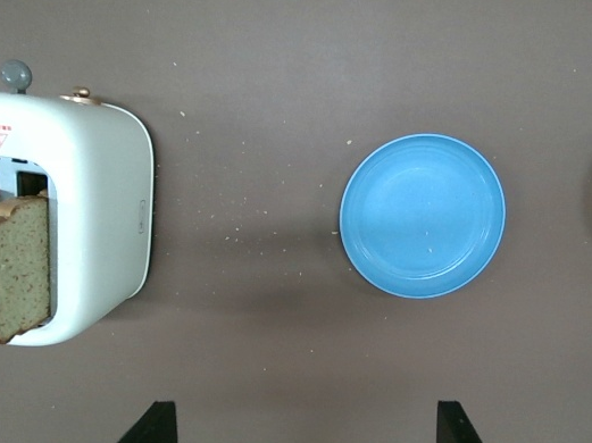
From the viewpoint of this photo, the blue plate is 54.4 cm away.
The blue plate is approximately 20.1 cm in width.
